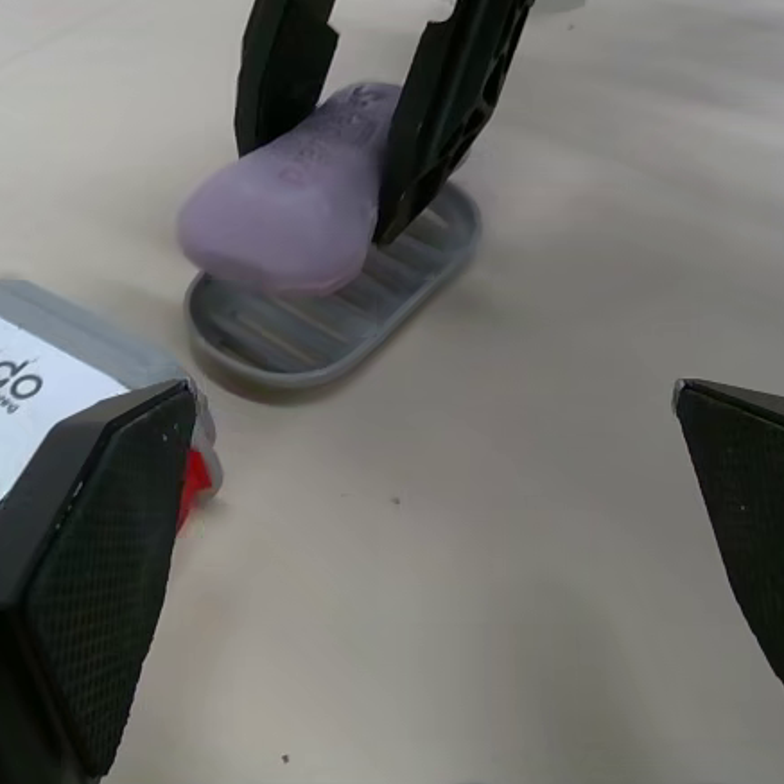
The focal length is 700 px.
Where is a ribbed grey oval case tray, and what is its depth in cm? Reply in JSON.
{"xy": [343, 329], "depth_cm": 17.8}
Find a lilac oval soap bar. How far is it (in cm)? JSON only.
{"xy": [282, 226], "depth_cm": 14.9}
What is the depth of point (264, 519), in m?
0.144
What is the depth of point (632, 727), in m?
0.102
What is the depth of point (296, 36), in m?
0.175
